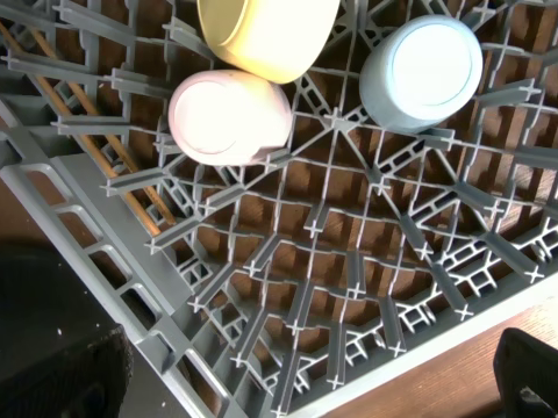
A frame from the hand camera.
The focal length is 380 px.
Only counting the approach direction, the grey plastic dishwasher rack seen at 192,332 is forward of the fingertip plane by 18.5 cm.
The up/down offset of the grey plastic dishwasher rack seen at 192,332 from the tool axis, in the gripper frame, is 16.8 cm down.
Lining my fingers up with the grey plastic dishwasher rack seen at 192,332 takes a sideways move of 10.3 cm to the left.
